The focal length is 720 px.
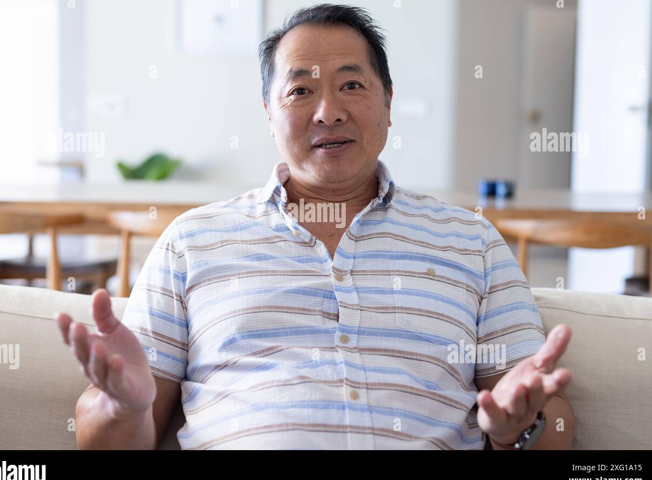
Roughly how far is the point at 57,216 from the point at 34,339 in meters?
1.23

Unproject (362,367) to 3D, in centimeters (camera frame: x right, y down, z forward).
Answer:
(5, 19, 106)

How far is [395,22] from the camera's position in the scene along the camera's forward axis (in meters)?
4.96

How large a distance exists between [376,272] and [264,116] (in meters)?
4.00

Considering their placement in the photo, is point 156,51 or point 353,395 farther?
point 156,51

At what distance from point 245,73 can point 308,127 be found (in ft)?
13.0

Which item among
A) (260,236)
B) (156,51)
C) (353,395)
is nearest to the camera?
(353,395)

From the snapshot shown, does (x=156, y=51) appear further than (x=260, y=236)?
Yes

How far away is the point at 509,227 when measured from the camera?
2.28 metres

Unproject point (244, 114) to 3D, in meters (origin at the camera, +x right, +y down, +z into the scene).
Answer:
(-0.58, -0.89, 5.09)

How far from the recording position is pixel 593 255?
4.41m

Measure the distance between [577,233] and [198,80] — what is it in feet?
11.6

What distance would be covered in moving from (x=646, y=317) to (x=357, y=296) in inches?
20.2

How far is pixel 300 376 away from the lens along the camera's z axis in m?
1.05

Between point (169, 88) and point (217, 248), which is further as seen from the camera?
point (169, 88)

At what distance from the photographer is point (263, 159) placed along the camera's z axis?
5158 mm

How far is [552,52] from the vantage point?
5055 millimetres

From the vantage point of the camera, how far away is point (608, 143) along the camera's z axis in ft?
14.1

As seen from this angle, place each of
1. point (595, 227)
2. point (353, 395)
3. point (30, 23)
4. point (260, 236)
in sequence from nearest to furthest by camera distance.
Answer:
point (353, 395) < point (260, 236) < point (595, 227) < point (30, 23)

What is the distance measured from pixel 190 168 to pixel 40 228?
116 inches

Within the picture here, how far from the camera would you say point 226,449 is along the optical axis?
1.02 m

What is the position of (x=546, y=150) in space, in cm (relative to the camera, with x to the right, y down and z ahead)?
(159, -64, 524)

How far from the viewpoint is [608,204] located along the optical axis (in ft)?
8.16
